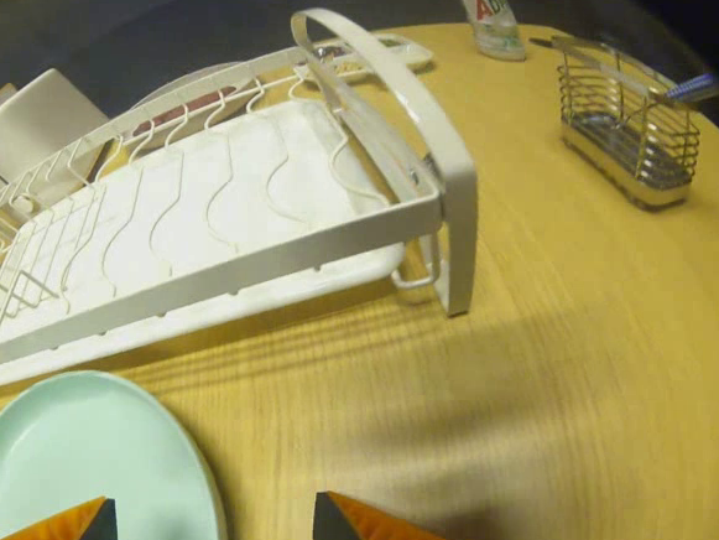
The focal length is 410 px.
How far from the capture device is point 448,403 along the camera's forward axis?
16.3 centimetres

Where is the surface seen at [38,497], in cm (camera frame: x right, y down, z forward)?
(-17.8, 15.0, 14.3)

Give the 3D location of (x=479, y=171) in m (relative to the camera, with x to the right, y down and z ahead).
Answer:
(0.089, -0.080, 0.272)

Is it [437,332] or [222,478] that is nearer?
[222,478]

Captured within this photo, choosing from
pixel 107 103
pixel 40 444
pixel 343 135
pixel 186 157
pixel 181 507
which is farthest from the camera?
pixel 107 103

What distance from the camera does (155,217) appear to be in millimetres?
284

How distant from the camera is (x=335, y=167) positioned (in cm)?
26.9

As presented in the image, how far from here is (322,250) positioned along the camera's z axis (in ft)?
0.487

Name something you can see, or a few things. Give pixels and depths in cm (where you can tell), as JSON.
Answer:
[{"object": "white box", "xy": [24, 131], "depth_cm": 29.1}, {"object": "little wire basket", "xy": [628, 125]}, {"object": "wooden counter", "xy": [592, 380]}, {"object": "small carton", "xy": [482, 1]}, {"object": "rack", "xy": [185, 219], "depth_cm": 27.3}, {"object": "plate", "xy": [72, 468], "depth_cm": 15.6}]

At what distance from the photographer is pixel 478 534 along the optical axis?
0.119m

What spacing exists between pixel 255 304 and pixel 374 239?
0.077 meters

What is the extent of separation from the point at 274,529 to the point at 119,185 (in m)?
0.352

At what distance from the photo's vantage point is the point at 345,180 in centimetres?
25.7

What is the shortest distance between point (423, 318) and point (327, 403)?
0.215ft

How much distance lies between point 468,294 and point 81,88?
2.544 ft

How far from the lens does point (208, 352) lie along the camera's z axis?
0.209 meters

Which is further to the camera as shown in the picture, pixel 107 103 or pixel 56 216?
pixel 107 103

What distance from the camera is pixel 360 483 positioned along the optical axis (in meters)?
0.143
